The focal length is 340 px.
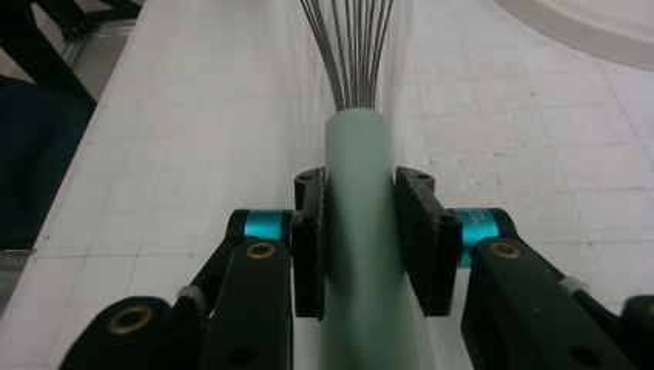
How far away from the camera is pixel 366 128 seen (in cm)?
9.7

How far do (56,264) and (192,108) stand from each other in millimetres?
89

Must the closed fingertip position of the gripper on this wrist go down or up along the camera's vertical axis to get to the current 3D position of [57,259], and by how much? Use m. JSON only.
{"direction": "down", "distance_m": 0.022}

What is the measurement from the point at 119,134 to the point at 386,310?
158 mm

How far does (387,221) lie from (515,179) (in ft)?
0.229

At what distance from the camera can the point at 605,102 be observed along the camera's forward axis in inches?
5.34

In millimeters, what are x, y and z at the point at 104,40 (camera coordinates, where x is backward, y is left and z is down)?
(-1470, 982, -643)

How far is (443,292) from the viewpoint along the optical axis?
0.231 feet

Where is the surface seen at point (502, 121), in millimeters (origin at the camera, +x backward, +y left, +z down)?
(-138, -73, -27)

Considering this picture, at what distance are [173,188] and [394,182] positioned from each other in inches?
3.93

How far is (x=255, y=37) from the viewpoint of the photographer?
0.616 feet

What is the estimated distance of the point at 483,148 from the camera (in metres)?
0.133

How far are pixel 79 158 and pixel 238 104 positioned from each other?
8.2 cm

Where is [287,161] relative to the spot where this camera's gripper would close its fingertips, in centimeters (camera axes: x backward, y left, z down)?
(-3.2, 2.5, -1.9)

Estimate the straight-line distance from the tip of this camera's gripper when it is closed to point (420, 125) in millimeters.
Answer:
56

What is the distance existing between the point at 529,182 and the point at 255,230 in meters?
0.104

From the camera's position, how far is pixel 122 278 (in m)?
0.129

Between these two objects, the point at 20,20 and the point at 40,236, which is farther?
the point at 20,20

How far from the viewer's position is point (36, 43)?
1.547ft

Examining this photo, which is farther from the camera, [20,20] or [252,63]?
[20,20]

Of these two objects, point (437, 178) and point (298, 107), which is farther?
point (298, 107)

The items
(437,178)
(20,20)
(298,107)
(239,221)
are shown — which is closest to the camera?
(239,221)

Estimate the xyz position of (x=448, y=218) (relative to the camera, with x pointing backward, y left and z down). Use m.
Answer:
(-0.071, -0.026, 0.007)

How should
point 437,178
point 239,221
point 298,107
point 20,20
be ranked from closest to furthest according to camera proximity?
point 239,221 → point 437,178 → point 298,107 → point 20,20

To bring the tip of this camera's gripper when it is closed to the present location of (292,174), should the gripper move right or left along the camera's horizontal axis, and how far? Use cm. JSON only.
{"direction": "left", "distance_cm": 2.3}

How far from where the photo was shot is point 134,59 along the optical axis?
0.195 m

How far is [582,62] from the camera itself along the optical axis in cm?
14.7
